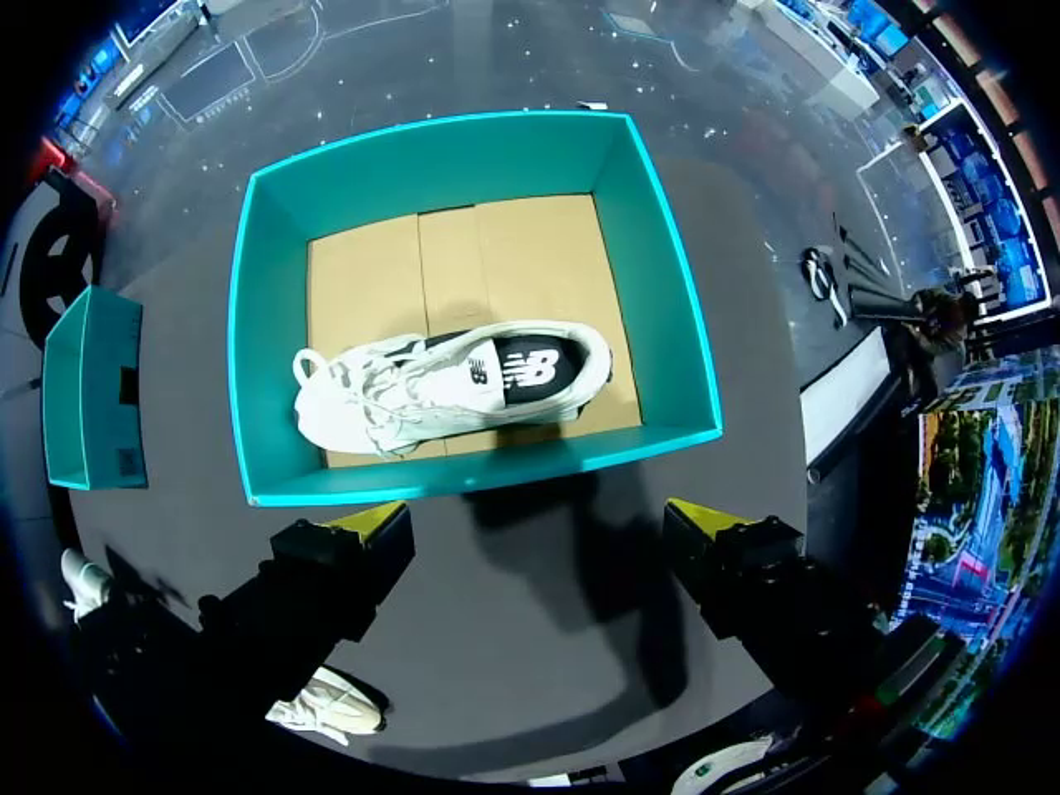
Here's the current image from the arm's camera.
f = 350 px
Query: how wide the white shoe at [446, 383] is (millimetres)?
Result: 76 millimetres
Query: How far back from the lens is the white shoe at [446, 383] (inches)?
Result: 10.3 inches
